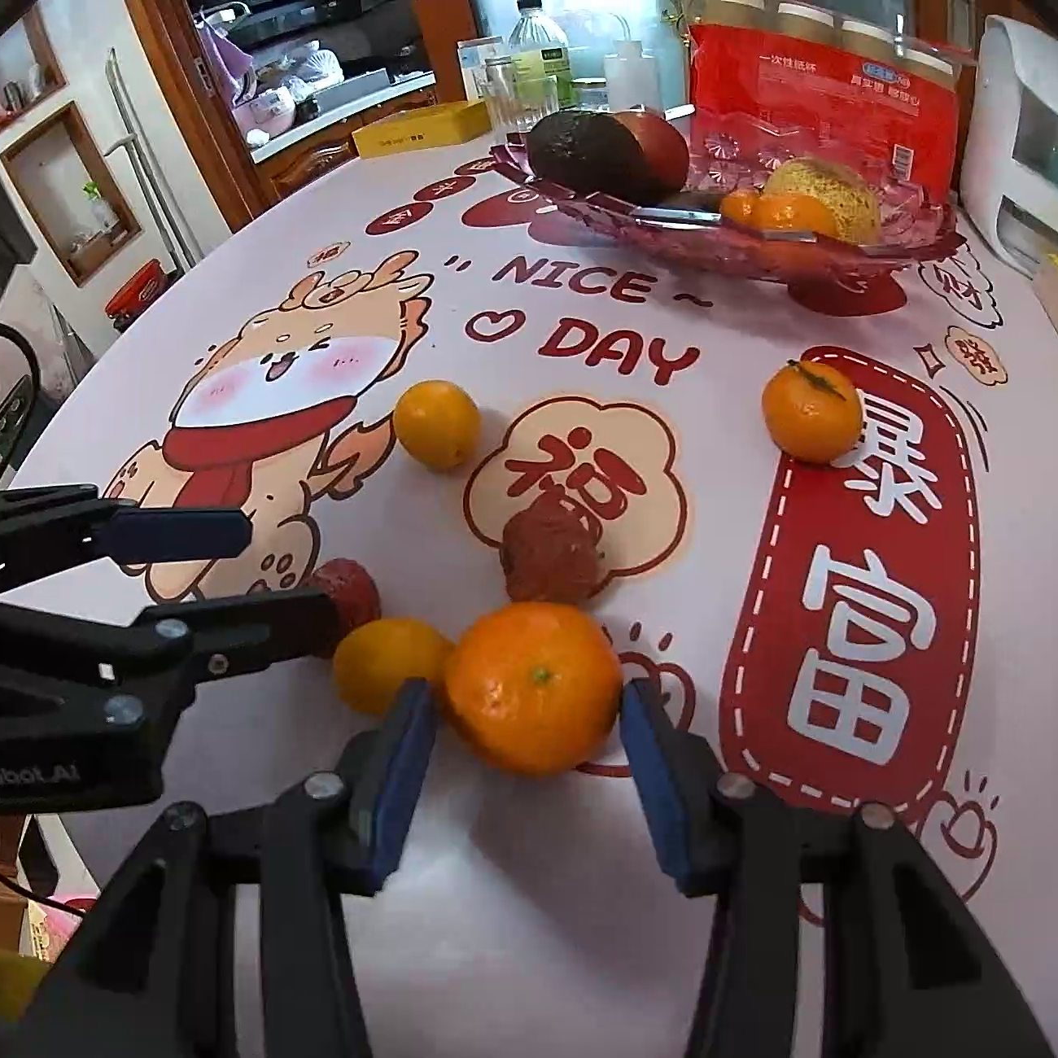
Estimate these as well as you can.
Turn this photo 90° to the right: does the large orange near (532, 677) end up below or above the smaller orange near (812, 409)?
above
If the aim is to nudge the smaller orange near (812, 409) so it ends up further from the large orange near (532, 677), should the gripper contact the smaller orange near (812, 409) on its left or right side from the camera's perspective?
left
